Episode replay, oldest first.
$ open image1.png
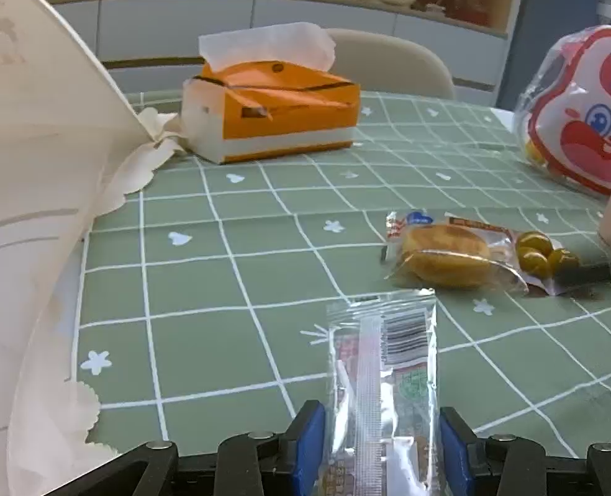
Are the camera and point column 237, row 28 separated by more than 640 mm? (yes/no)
Yes.

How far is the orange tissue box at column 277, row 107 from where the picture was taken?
It's roughly 394 mm from the lens.

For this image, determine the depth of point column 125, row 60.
Estimated at 1113 mm.

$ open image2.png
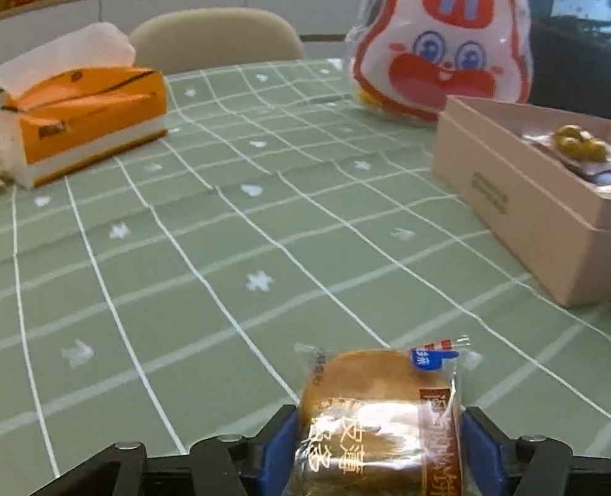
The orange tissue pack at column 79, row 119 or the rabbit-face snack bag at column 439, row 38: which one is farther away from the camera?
The rabbit-face snack bag sits farther back.

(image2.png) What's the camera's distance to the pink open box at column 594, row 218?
Roughly 200 mm from the viewpoint.

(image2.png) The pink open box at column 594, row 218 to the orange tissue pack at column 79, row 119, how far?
Roughly 387 mm in a straight line.

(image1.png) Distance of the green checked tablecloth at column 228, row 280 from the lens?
241 mm.

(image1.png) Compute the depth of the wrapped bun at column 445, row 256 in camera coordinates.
About 251 mm.

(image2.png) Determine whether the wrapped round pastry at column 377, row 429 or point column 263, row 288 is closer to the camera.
The closer one is the wrapped round pastry at column 377, row 429.

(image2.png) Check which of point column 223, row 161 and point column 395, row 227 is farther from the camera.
Point column 223, row 161 is deeper.

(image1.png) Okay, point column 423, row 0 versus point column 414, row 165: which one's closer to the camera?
I'd say point column 414, row 165.

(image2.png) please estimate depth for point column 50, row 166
Close to 352 mm.

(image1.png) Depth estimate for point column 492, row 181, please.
Estimated at 445 mm.

